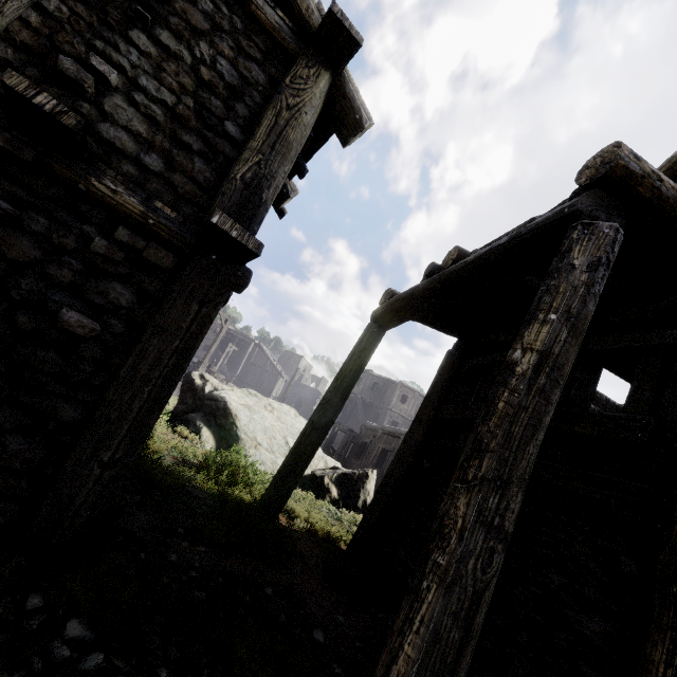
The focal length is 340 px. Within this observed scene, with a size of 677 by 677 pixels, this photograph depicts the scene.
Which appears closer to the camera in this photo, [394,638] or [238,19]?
[394,638]

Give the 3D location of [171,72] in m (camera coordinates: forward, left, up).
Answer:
(3.39, 1.67, 2.67)

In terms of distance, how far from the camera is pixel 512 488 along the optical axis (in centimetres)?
212

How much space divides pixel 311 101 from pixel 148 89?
1.77m

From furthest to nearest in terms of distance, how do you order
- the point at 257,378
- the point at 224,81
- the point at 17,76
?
the point at 257,378 > the point at 224,81 > the point at 17,76

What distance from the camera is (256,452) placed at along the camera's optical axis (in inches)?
418

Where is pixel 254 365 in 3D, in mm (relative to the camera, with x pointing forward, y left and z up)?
(48531, 12057, -3867)

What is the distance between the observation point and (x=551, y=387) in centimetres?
233

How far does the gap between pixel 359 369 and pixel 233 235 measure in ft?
14.2

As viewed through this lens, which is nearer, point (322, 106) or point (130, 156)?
point (130, 156)

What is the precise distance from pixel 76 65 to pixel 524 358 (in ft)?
14.4

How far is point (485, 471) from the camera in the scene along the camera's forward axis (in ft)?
7.09

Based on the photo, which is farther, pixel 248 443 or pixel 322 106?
pixel 248 443

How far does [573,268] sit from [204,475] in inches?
275

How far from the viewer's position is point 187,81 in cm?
347

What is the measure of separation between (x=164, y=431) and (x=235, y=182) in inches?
308

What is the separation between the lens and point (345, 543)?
23.3ft

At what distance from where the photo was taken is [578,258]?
8.81 feet

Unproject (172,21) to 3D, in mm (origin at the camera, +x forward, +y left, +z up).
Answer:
(3430, 1677, 3210)

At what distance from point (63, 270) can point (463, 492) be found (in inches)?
139

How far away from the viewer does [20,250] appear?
270cm

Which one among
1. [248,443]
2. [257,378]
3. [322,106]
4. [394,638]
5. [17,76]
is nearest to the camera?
[394,638]

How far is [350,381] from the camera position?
22.0 ft
